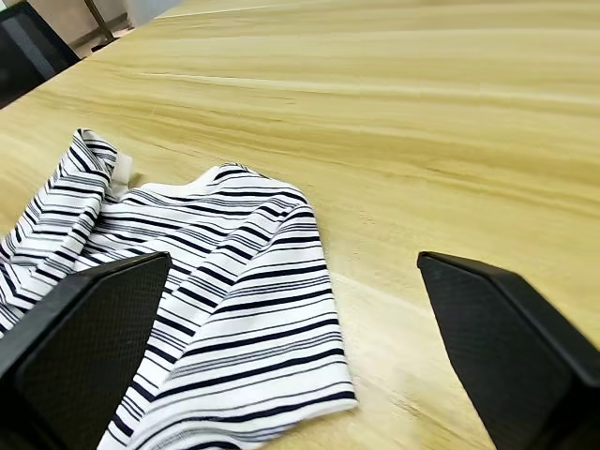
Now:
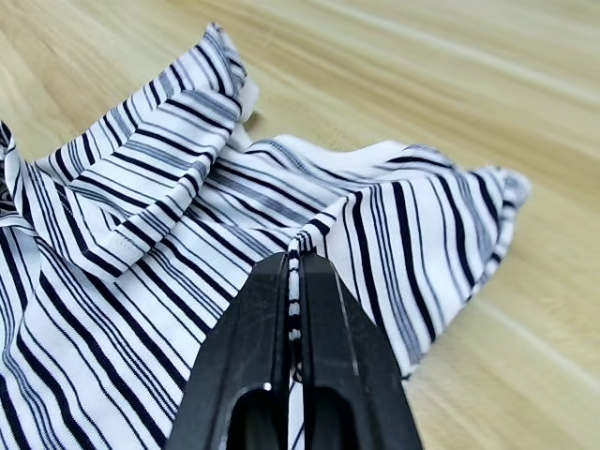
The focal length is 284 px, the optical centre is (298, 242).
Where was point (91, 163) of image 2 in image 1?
[19, 242]
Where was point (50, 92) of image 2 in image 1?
out of view
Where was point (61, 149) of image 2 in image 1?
[1, 242]
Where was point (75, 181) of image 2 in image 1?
[11, 257]
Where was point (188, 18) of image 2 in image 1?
[93, 120]
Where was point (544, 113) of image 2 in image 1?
[332, 112]
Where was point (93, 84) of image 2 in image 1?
[25, 190]
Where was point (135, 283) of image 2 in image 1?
hidden
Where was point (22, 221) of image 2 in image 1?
out of view
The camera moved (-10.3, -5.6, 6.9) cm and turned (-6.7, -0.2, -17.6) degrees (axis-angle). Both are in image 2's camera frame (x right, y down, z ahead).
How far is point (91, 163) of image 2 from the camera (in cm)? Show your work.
Same point in image 1: (19, 242)
Lens distortion: small
With the camera's turn undone = (19, 242) rotated by (6.7, 0.2, 17.6) degrees = (33, 123)
Parallax in x = 33 − 91 = -58 px
Pixels from centre = 33 − 298 = -265 px
Depth = (focal length × move right − pixels from centre × move ahead) ÷ parallax = (284 × (-10.3) − (-265) × 6.9) ÷ (-58) = (-2925.2 − (-1828.5)) ÷ (-58) = -1096.7 ÷ (-58) = 18.9 cm
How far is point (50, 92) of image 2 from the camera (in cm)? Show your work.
Same point in image 1: out of view, so can't triangulate
Depth by eye ≈ 25.9 cm
